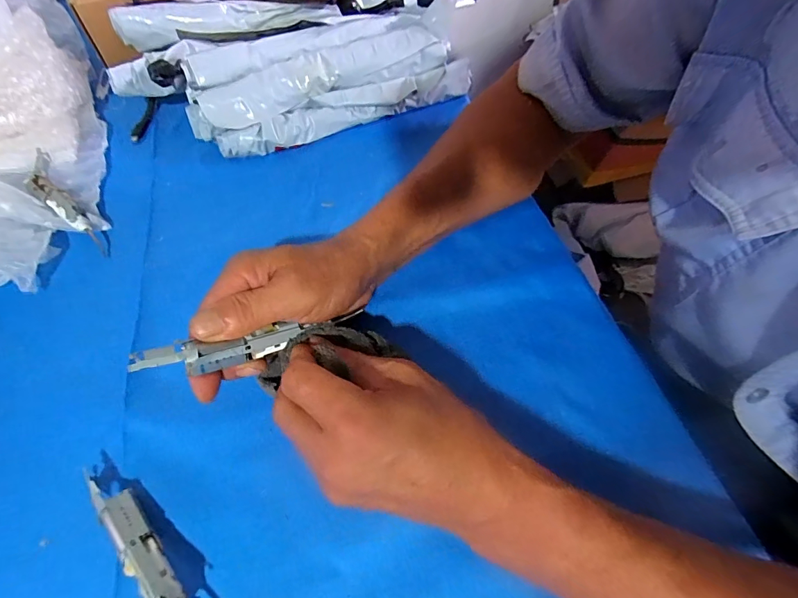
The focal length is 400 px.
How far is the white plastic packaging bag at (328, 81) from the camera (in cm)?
41.8
